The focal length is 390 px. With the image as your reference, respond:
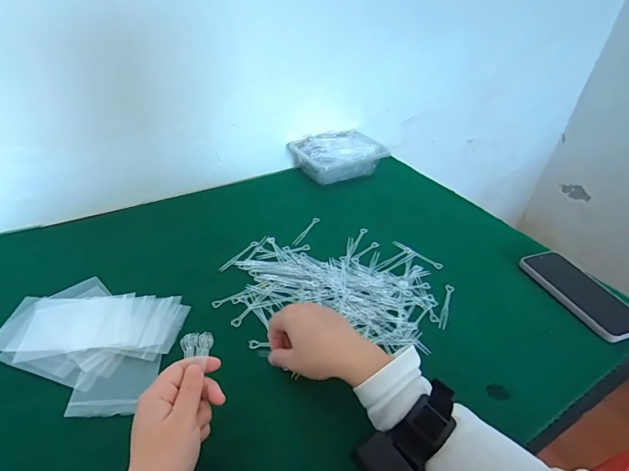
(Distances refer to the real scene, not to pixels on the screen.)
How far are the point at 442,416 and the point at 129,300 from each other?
1.233ft

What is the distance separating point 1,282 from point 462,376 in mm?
827

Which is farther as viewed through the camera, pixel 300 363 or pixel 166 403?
pixel 300 363

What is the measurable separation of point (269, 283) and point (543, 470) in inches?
13.83

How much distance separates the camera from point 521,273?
0.604 meters

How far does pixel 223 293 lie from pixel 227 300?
0.040 feet

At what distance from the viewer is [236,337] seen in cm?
47.3

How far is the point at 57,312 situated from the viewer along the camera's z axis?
0.466m

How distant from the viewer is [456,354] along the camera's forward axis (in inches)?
18.18

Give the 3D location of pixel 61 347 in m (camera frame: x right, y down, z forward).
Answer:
(-0.284, 0.126, 0.424)

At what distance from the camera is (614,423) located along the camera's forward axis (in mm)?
1152

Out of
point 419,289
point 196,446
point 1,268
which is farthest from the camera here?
point 1,268

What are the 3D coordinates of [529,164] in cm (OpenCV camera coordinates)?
(72.6, -24.2, 136.9)

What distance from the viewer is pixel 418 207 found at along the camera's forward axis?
776 millimetres

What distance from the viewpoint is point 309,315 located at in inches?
15.66

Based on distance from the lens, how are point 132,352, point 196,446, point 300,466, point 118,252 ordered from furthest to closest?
1. point 118,252
2. point 132,352
3. point 300,466
4. point 196,446

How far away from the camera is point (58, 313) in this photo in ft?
1.526

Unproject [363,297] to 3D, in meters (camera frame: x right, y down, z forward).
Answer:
(0.065, 0.084, 0.535)

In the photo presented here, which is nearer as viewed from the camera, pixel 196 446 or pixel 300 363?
pixel 196 446

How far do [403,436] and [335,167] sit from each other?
49.5 cm

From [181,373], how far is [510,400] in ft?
1.146

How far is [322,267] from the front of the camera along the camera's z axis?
0.575 metres

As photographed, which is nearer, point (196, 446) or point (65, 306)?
point (196, 446)
